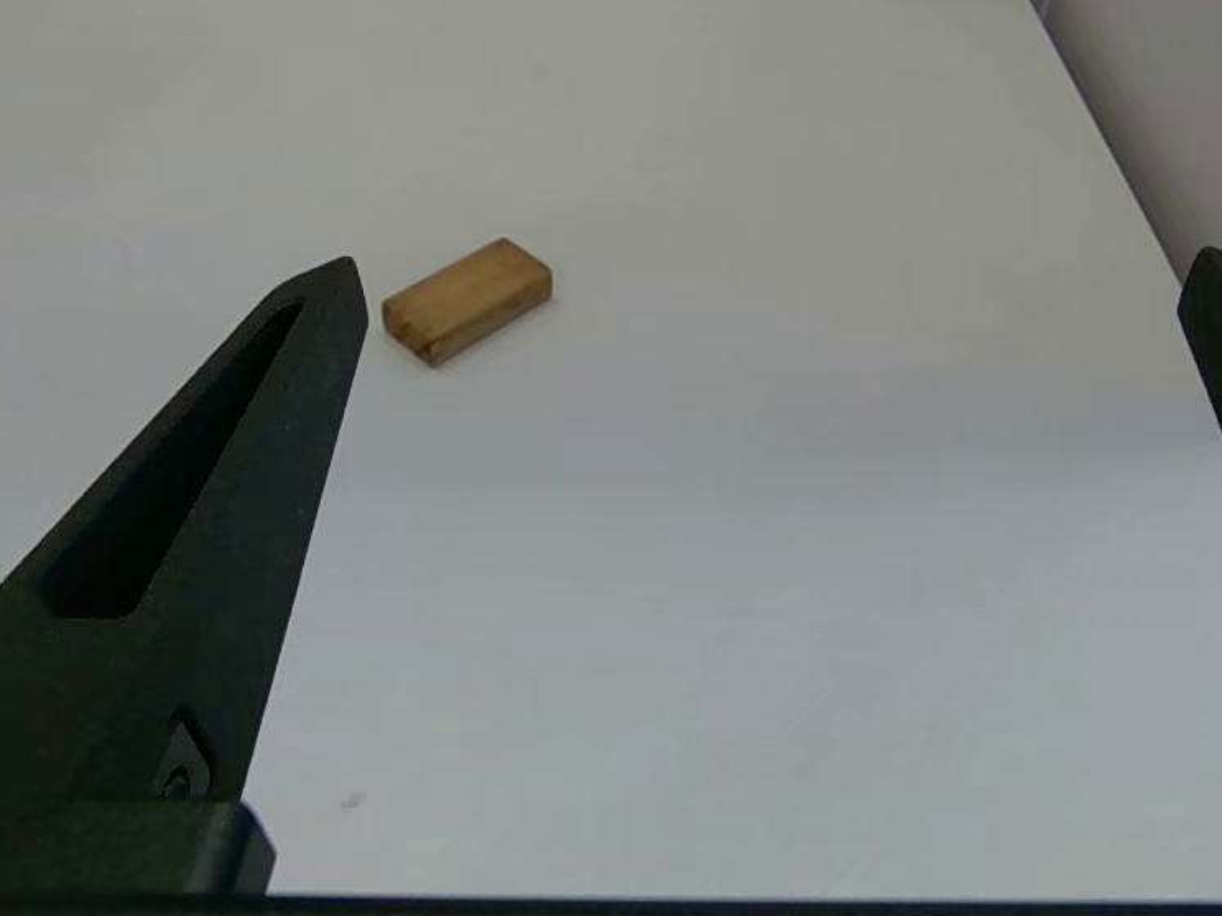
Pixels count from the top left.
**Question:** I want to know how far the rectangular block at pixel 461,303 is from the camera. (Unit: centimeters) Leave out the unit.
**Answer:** 39.1

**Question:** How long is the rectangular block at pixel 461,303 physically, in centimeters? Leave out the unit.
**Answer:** 6.3

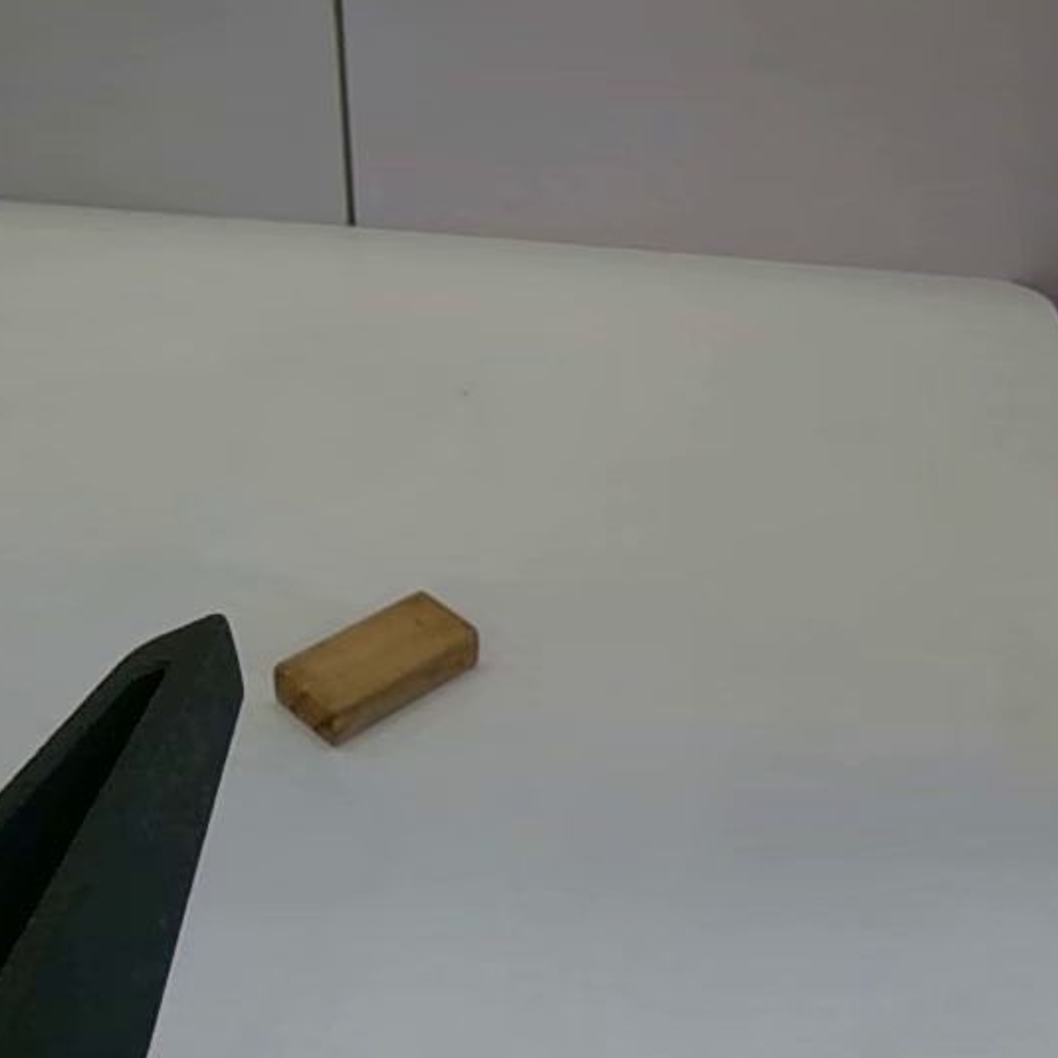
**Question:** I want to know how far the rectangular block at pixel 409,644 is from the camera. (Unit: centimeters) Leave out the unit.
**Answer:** 40.1

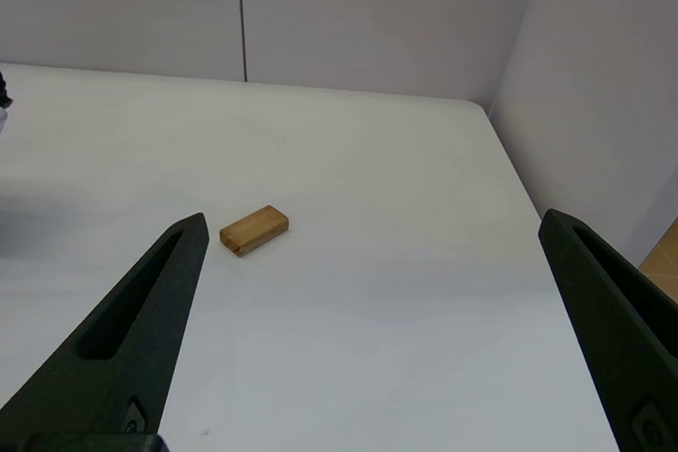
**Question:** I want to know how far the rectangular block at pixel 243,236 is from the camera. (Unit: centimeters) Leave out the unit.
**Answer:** 38.6

